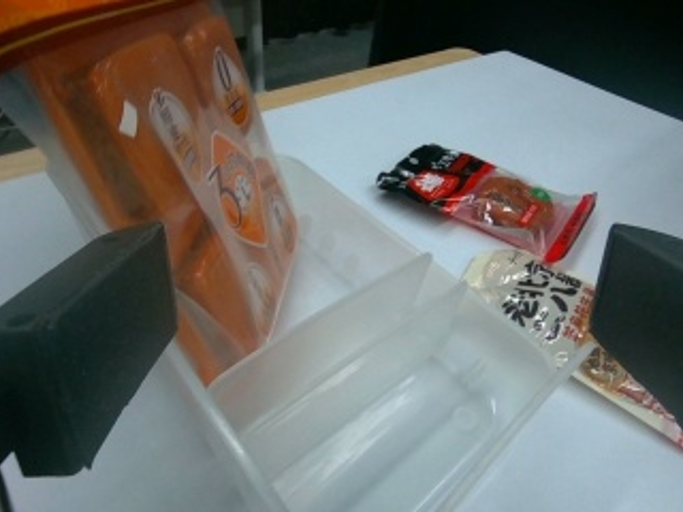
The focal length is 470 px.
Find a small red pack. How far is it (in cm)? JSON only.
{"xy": [534, 218], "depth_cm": 34.2}
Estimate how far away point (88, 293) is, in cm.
6.3
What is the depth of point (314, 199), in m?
0.303
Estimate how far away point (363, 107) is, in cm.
49.5
